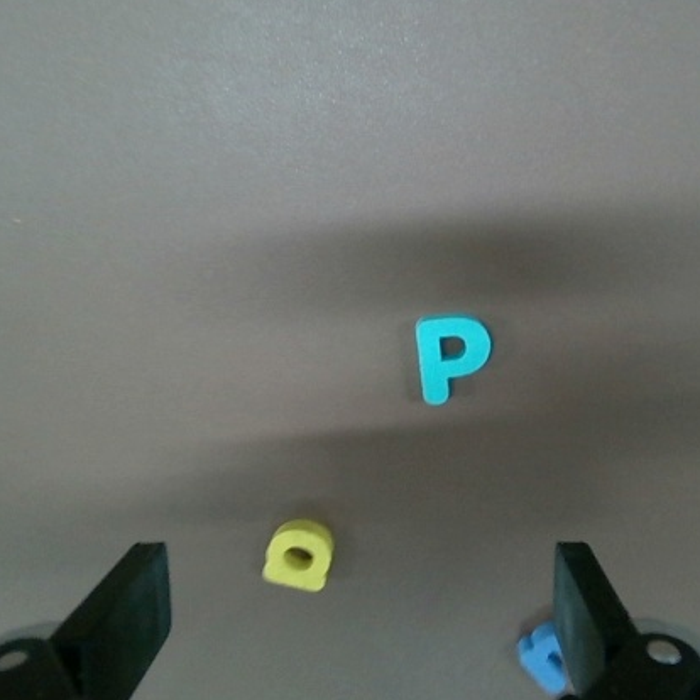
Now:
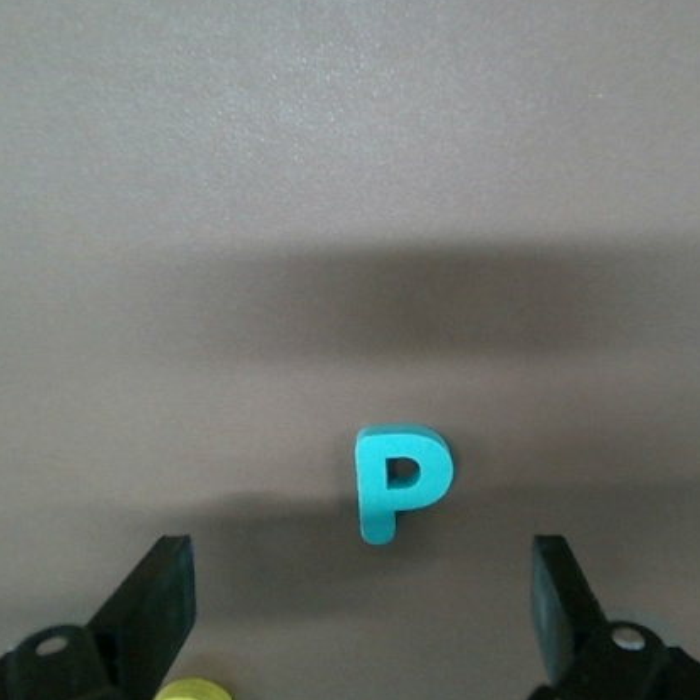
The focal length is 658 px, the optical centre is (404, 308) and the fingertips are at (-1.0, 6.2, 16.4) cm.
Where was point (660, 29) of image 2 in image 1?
out of view
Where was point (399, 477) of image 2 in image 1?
[449, 352]
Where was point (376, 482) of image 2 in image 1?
[432, 357]
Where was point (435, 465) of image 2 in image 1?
[477, 342]
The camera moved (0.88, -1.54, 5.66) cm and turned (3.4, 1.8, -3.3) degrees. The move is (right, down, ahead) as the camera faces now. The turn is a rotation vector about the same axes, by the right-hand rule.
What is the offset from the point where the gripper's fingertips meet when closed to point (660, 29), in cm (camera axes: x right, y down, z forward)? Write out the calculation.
Same point in image 1: out of view, so can't triangulate
Depth ~ 16.0 cm
Right of the camera = (x - centre x) * depth / focal length = (660 - 404) * 16.0 / 658 = 6.2 cm
Down from the camera = (y - centre y) * depth / focal length = (29 - 308) * 16.0 / 658 = -6.8 cm
Offset = (right, down, depth) - fingertips = (6.2, -6.8, 16.0) - (-1.0, 6.2, 16.4) = (7.2, -13.0, -0.4) cm
Is that point where the fingertips would close? no
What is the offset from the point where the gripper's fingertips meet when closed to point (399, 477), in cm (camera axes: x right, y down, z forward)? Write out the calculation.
Same point in image 1: (449, 352)
Lens distortion: small
Corrected for the turn = (449, 352) rotated by (-3.4, -1.8, 3.3) degrees = (425, 393)
Shift in y = 393 - 477 = -84 px
Pixels from centre = 393 - 308 = 85 px
Depth = (focal length * move down - pixels from centre * move ahead) / shift = (658 * (-1.54) - 85 * 5.66) / (-84) = (-1013.32 - 481.1) / (-84) = -1494.42 / (-84) = 17.8 cm
Right of the camera = (x - centre x) * depth / focal length = (399 - 404) * 17.8 / 658 = -0.1 cm
Down from the camera = (y - centre y) * depth / focal length = (477 - 308) * 17.8 / 658 = 4.6 cm
Offset = (right, down, depth) - fingertips = (-0.1, 4.6, 17.8) - (-1.0, 6.2, 16.4) = (0.9, -1.6, 1.4) cm
Is that point where the fingertips would close? maybe
